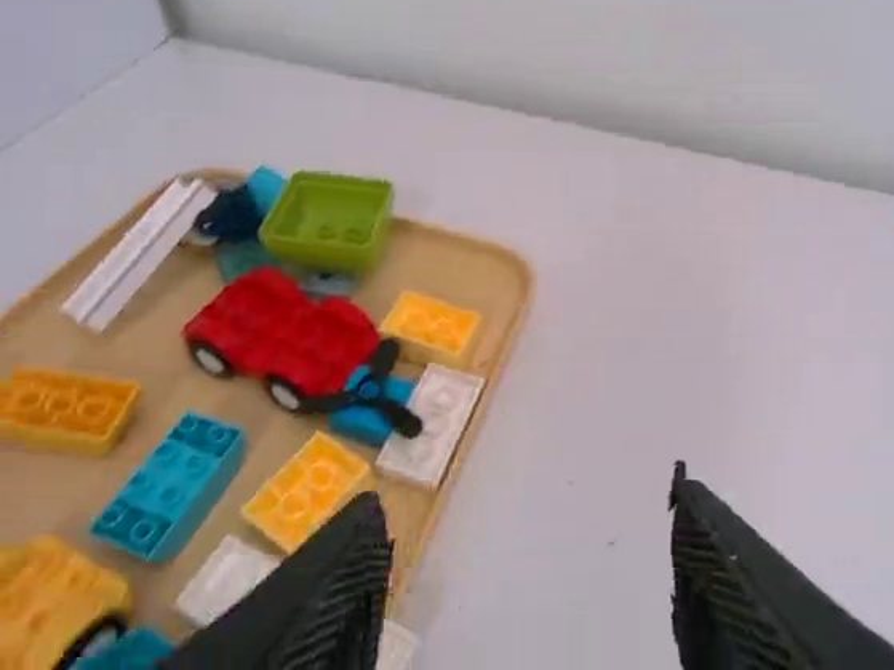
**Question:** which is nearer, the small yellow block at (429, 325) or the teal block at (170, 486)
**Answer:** the teal block

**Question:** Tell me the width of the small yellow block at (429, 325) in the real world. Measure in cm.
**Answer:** about 4.9cm

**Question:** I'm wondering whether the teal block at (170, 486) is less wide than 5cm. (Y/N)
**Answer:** Y

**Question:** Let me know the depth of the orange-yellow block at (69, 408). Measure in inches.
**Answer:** about 11.6in

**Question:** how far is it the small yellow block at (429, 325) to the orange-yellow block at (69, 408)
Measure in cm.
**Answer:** about 17.6cm

